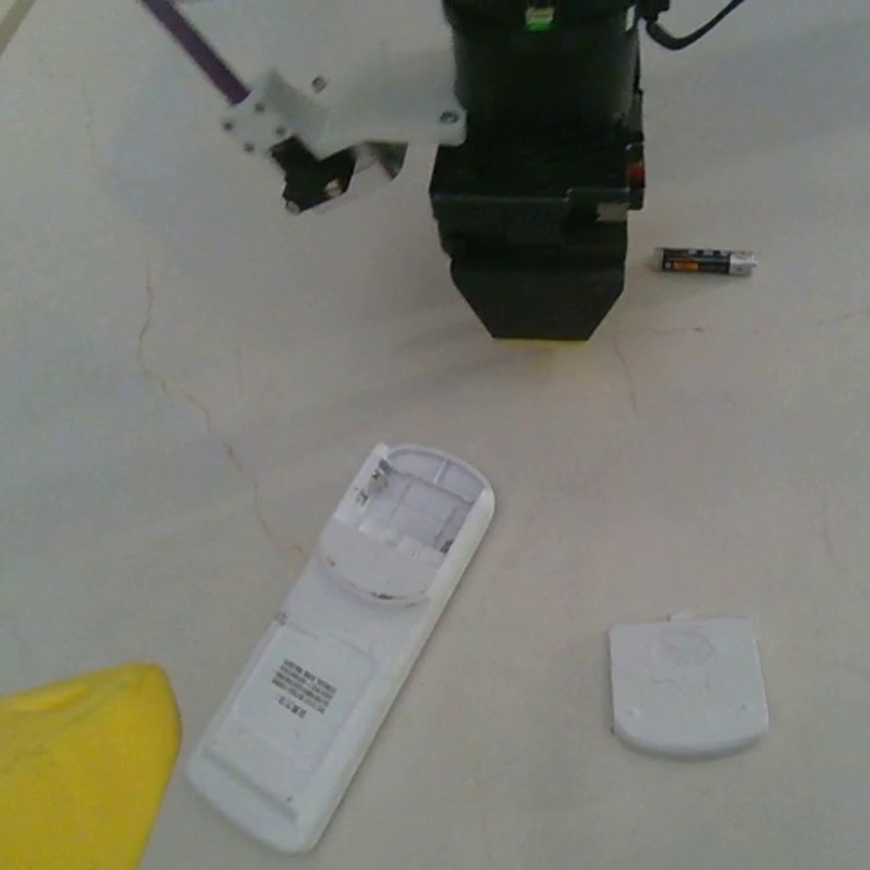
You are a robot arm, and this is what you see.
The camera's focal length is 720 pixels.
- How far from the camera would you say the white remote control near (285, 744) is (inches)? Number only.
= 9.5
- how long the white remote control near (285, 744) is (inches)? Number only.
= 5.8
